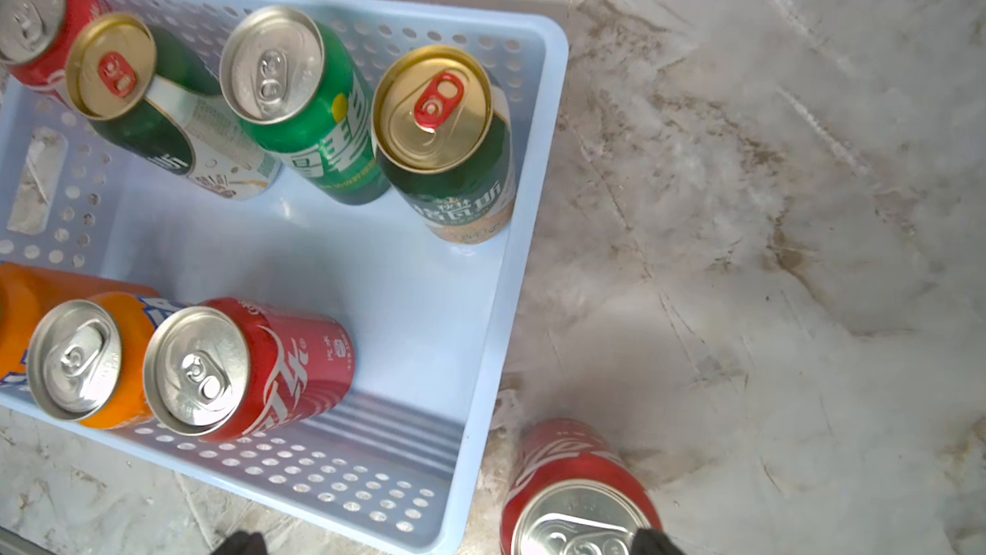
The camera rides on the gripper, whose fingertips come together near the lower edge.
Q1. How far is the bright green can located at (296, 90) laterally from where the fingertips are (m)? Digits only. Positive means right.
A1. -0.073

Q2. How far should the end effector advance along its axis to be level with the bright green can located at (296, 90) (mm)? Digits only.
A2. 163

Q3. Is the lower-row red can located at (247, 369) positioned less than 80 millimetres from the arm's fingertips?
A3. No

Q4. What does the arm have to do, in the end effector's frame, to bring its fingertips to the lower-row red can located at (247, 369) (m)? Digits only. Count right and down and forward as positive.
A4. [-0.090, 0.026, 0.100]

